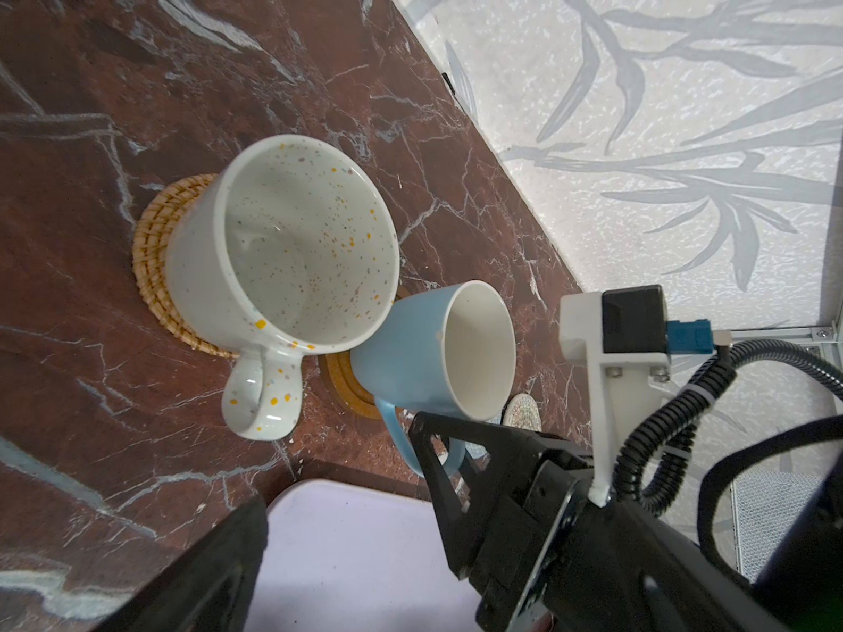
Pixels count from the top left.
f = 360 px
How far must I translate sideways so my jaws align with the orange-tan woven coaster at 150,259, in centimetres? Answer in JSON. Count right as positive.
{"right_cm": -15.0}

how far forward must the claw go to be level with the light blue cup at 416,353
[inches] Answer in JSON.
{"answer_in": 4.6}

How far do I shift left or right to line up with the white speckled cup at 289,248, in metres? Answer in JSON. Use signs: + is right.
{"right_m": -0.095}

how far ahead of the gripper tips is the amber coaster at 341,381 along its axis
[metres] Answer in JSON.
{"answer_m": 0.157}

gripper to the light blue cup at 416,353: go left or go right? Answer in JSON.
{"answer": "left"}

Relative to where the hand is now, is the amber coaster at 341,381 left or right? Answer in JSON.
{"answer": "left"}

